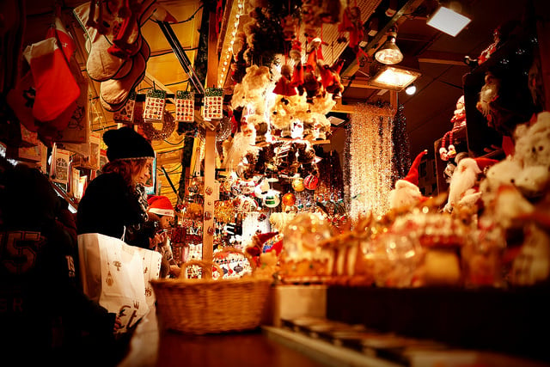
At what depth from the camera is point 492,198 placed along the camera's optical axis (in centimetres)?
99

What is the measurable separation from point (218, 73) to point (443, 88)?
3158 millimetres

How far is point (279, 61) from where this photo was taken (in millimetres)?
2734

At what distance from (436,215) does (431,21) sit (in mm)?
1889

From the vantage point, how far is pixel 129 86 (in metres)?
3.48

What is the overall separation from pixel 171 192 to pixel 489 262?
16.0m

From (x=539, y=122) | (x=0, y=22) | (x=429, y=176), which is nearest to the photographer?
(x=539, y=122)

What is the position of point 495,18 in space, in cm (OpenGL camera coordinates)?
(211, 158, -373)

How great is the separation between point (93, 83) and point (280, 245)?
4.53 meters

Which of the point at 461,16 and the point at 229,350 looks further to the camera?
the point at 461,16

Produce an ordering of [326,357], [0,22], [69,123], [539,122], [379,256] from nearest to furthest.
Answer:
[326,357]
[379,256]
[539,122]
[0,22]
[69,123]

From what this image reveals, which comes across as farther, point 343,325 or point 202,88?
point 202,88

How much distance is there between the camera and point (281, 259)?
60.7 inches

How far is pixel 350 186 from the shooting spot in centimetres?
527

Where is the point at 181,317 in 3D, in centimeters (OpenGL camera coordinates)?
(-32, -46, -134)

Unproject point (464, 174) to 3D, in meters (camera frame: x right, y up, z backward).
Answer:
(1.04, 0.05, -2.14)

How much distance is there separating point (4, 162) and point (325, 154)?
13.9ft

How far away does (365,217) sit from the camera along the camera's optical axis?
4.41ft

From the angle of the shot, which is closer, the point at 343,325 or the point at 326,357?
the point at 326,357

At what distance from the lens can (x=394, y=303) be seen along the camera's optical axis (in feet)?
2.84

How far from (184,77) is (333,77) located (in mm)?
4663

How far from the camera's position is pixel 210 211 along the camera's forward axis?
3973 millimetres

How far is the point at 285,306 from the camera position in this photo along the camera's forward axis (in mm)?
1300
